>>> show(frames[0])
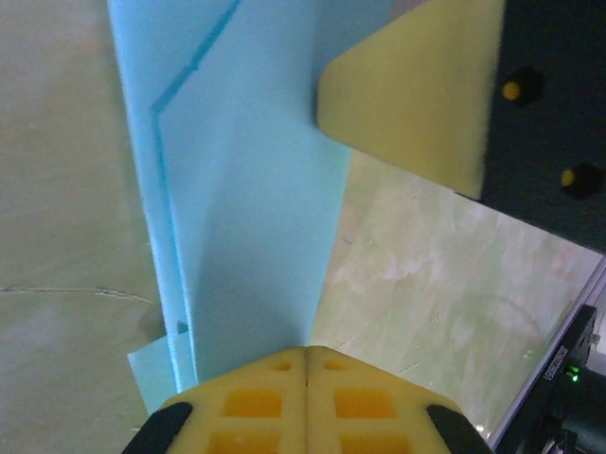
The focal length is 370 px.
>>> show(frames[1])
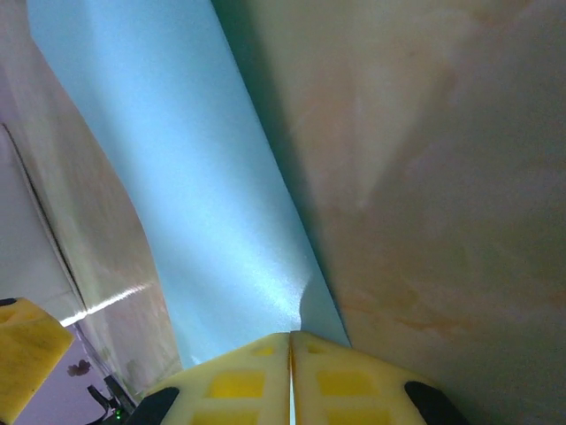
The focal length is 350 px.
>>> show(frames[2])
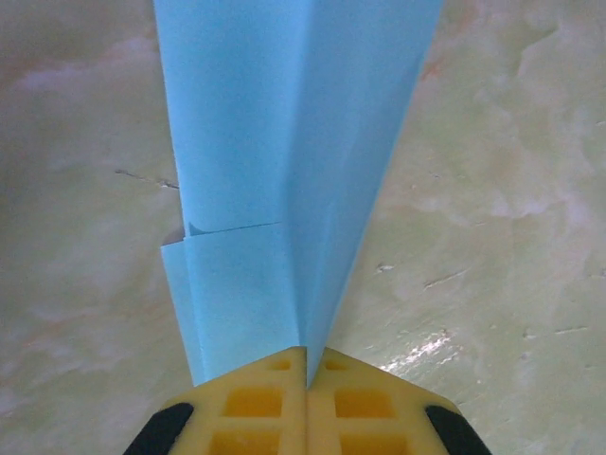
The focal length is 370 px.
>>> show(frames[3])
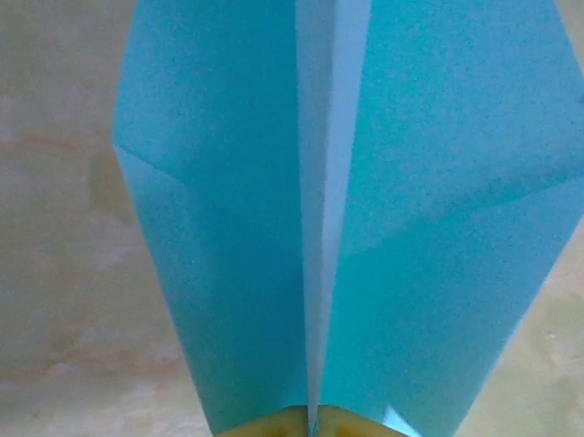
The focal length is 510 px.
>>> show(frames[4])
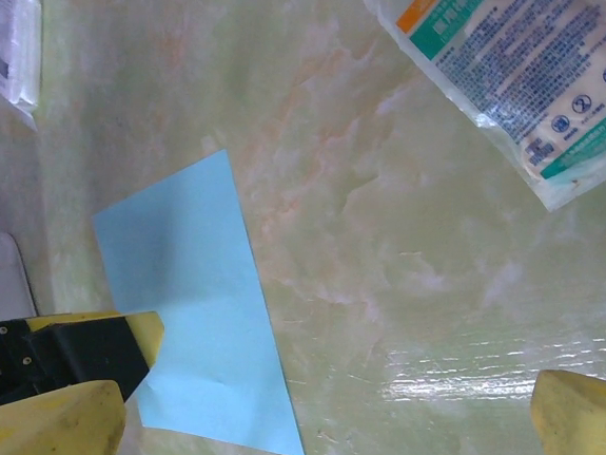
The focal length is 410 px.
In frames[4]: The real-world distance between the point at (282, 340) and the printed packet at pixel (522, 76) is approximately 18.3 cm.
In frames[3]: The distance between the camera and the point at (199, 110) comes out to 8.8 cm.
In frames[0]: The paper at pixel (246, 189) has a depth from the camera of 7.7 cm.
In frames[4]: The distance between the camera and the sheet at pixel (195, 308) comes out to 29.7 cm.
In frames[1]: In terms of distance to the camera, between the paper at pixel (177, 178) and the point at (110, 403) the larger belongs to the point at (110, 403).
